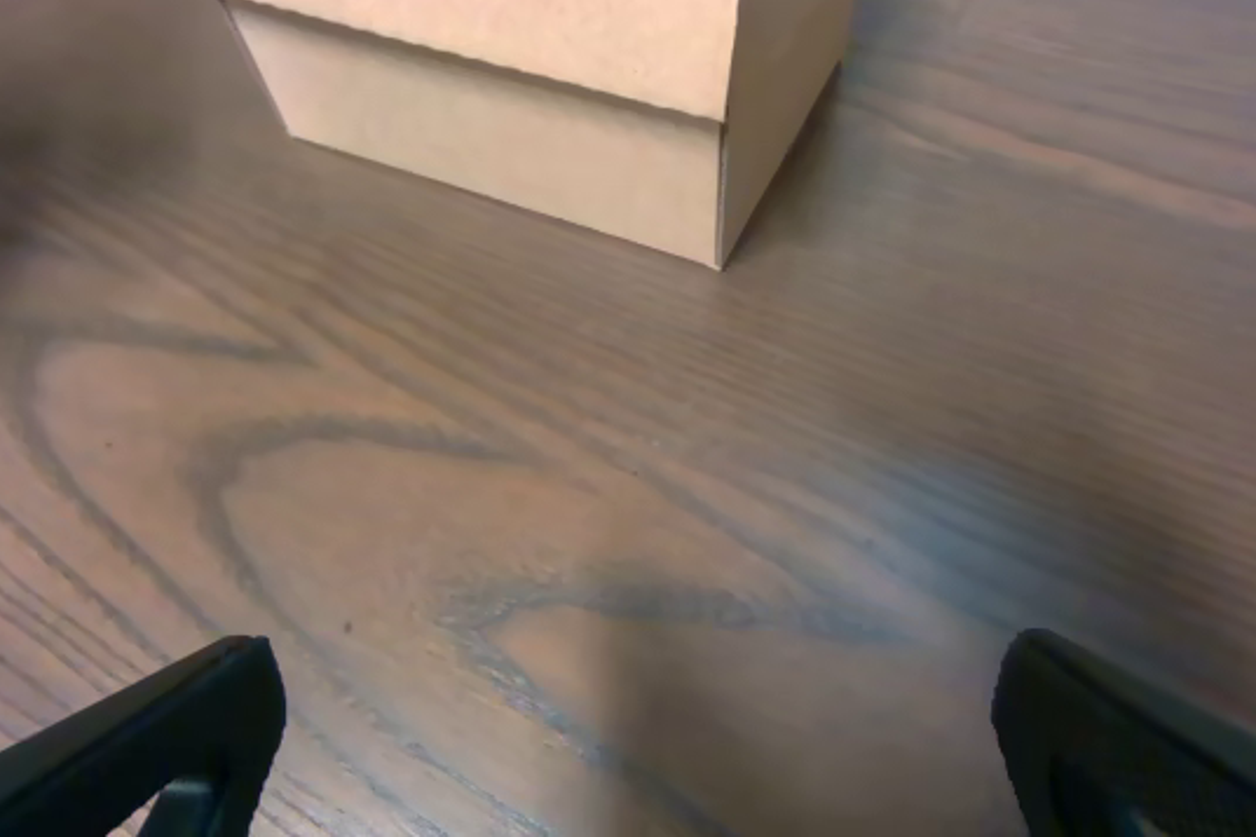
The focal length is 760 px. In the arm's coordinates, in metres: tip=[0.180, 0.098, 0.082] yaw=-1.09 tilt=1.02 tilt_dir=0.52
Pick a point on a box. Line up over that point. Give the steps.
Box: at (603, 109)
Spot straight below the gripper: (659, 794)
Offset right in the picture: about -0.010 m
Offset up in the picture: about 0.167 m
Picture right, in the arm's axes = (cos(yaw), sin(yaw)) = (cos(-1.09), sin(-1.09)) = (0.462, -0.887)
Picture up, in the arm's axes = (-sin(yaw), cos(yaw)) = (0.887, 0.462)
Move = offset right * picture right + offset up * picture up = -0.010 * (0.462, -0.887) + 0.167 * (0.887, 0.462) = (0.144, 0.086) m
Target = tip + move = (0.180, 0.098) + (0.144, 0.086) = (0.324, 0.184) m
Length of the move = sqrt(0.144^2 + 0.086^2) = 0.168 m
Already lined up (within 0.02 m)? 0.168 >= 0.02, so no
